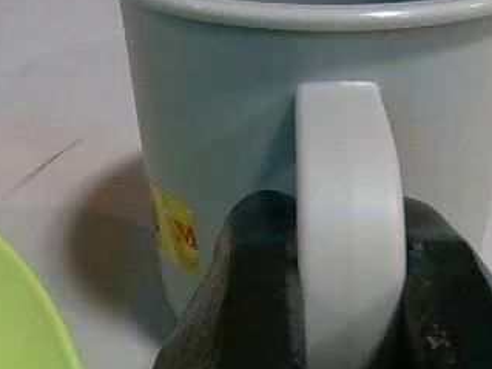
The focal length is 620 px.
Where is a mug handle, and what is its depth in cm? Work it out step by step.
Position in the image: (349, 179)
Opposite edges: (298, 255), (404, 253)
Span in pixels = sqrt((404 - 298)^2 + (255 - 253)^2) = 106 px
Actual span: about 1.2 cm
Distance = focal length * actual span / span in pixels = 620 * 1.2 / 106 = 7.0 cm
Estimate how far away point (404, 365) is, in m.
0.07
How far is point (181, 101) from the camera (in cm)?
11.2
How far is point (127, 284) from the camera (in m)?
0.16
